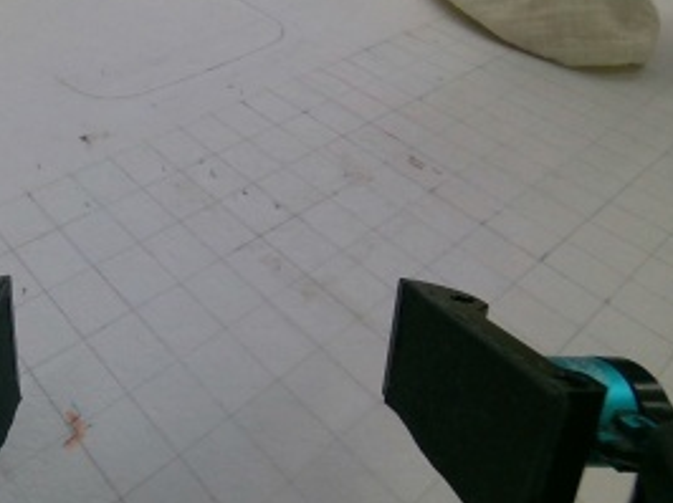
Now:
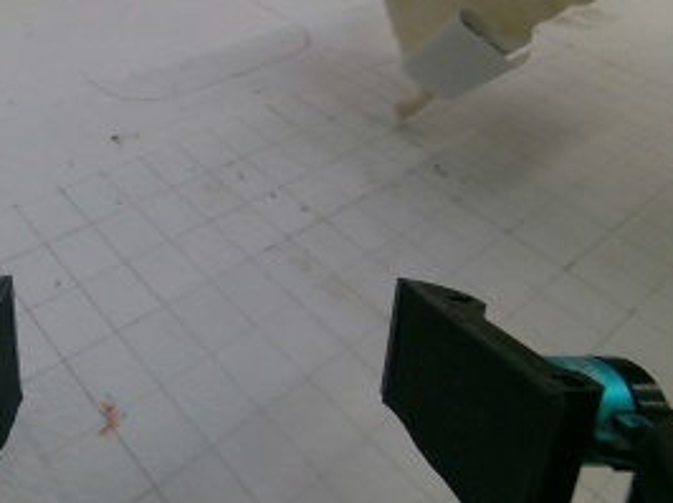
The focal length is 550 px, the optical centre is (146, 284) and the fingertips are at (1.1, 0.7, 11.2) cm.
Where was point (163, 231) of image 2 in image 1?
[132, 233]
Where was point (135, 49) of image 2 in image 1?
[106, 45]
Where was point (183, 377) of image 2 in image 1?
[151, 384]
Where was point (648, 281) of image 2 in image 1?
[624, 270]
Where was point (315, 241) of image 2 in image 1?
[287, 238]
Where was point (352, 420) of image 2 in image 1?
[323, 423]
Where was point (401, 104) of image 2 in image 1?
[376, 95]
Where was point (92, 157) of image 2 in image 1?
[60, 159]
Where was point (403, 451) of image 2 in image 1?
[376, 453]
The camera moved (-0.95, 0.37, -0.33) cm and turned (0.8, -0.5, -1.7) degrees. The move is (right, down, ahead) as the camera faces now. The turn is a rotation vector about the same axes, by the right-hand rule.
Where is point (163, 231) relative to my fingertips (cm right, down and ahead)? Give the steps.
In image 1: (132, 233)
Lens distortion: small
Corrected for the turn = (132, 233) rotated by (-0.8, 0.5, 1.7) degrees = (138, 240)
Parallax in x = 138 - 163 = -25 px
Pixels from centre = 138 - 146 = -8 px
Depth = (focal length · move right - pixels from centre · move ahead) / parallax = (550 · (-0.95) - (-8) · (-0.33)) / (-25) = (-522.5 - 2.64) / (-25) = -525.14 / (-25) = 21.0 cm
Right of the camera = (x - centre x) · depth / focal length = (163 - 146) · 21.0 / 550 = 0.6 cm
Down from the camera = (y - centre y) · depth / focal length = (231 - 284) · 21.0 / 550 = -2.0 cm
From the fingertips = (right, down, depth) - fingertips = (0.6, -2.0, 21.0) - (1.1, 0.7, 11.2) = (-0.5, -2.7, 9.8) cm
Between the fingers? no
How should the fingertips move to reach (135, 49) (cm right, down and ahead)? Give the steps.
In image 1: (106, 45)
Lens distortion: small
Corrected for the turn = (106, 45) rotated by (-0.8, 0.5, 1.7) degrees = (118, 53)
Parallax in x = 118 - 135 = -17 px
Pixels from centre = 118 - 146 = -28 px
Depth = (focal length · move right - pixels from centre · move ahead) / parallax = (550 · (-0.95) - (-28) · (-0.33)) / (-17) = (-522.5 - 9.24) / (-17) = -531.74 / (-17) = 31.3 cm
Right of the camera = (x - centre x) · depth / focal length = (135 - 146) · 31.3 / 550 = -0.6 cm
Down from the camera = (y - centre y) · depth / focal length = (49 - 284) · 31.3 / 550 = -13.4 cm
From the fingertips = (right, down, depth) - fingertips = (-0.6, -13.4, 31.3) - (1.1, 0.7, 11.2) = (-1.7, -14.1, 20.1) cm
Between the fingers? no
